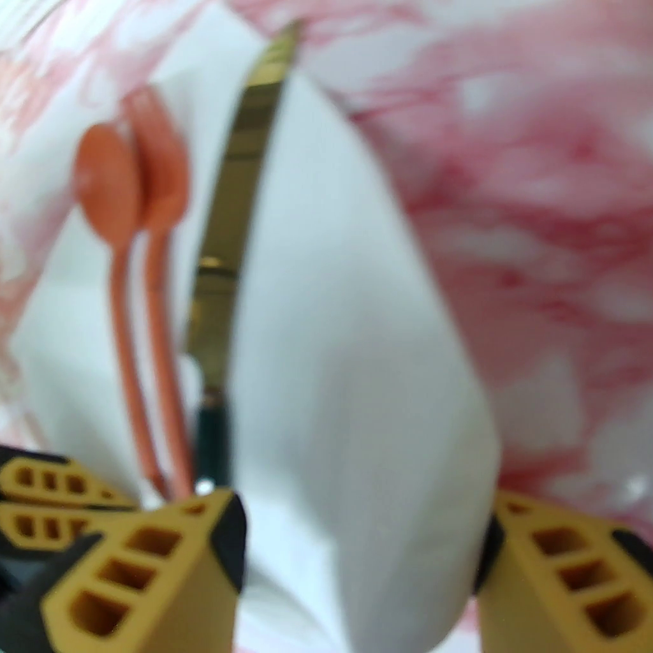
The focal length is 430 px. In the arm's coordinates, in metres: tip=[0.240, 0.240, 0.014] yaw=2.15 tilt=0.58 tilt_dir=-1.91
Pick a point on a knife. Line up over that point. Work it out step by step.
Knife: pixel (242, 192)
Where the gripper would land: (373, 510)
Gap right in the image ≈ -0.039 m
Gap up in the image ≈ 0.081 m
Image right, in the arm's axes = (cos(yaw), sin(yaw)) = (cos(2.15), sin(2.15)) = (-0.547, 0.837)
Image up, in the arm's axes = (-sin(yaw), cos(yaw)) = (-0.837, -0.547)
Move = gap right · image right + gap up · image up = -0.039 · (-0.547, 0.837) + 0.081 · (-0.837, -0.547) = (-0.046, -0.077) m
Goal = tip + move = (0.240, 0.240) + (-0.046, -0.077) = (0.194, 0.163) m
Length of the move = √((-0.046)² + (-0.077)²) = 0.090 m
Lined up already (within 0.02 m)? 0.090 ≥ 0.02, so no
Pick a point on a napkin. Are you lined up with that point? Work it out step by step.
Napkin: pixel (344, 382)
Where the gripper would land: (373, 510)
Gap right in the image ≈ -0.010 m
Gap up in the image ≈ 0.030 m
Image right, in the arm's axes = (cos(yaw), sin(yaw)) = (cos(2.15), sin(2.15)) = (-0.547, 0.837)
Image up, in the arm's axes = (-sin(yaw), cos(yaw)) = (-0.837, -0.547)
Move = gap right · image right + gap up · image up = -0.010 · (-0.547, 0.837) + 0.030 · (-0.837, -0.547) = (-0.020, -0.025) m
Goal = tip + move = (0.240, 0.240) + (-0.020, -0.025) = (0.220, 0.215) m
Length of the move = √((-0.020)² + (-0.025)²) = 0.032 m
Lined up (within 0.02 m)? 0.032 ≥ 0.02, so no
